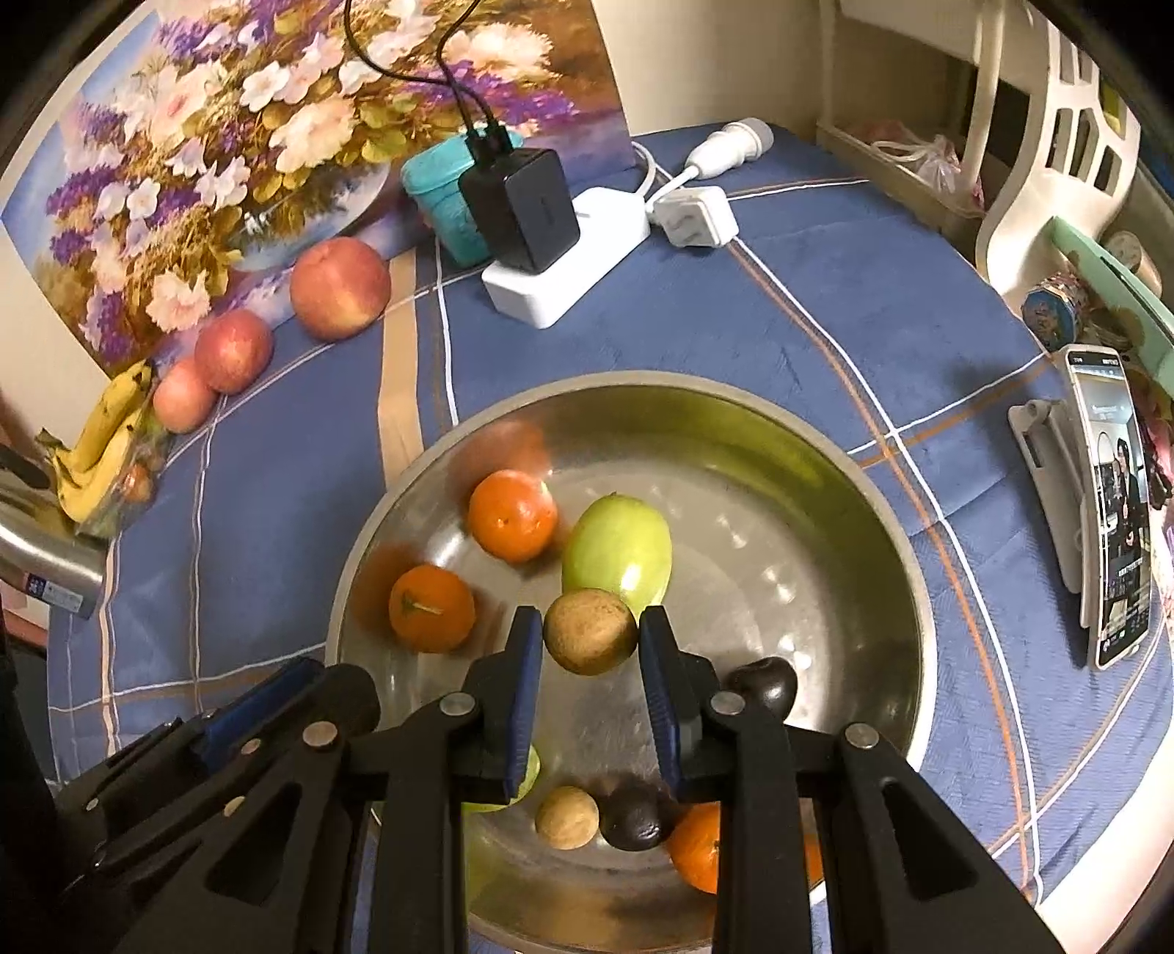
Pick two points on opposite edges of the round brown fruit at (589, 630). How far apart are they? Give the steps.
True size ≈ 2.4 cm
Edge pixels: (579, 589), (600, 673)
Apparent size = √((600 − 579)² + (673 − 589)²) = 87 px
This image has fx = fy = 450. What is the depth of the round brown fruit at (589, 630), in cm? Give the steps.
Depth = focal length × true size / apparent size = 450 × 2.4 / 87 = 12.4 cm
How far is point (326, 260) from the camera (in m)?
0.240
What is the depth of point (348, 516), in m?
0.220
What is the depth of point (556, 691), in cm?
17.0
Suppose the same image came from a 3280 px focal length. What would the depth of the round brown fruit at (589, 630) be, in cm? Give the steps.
Depth = focal length × true size / apparent size = 3280 × 2.4 / 87 = 90.5 cm
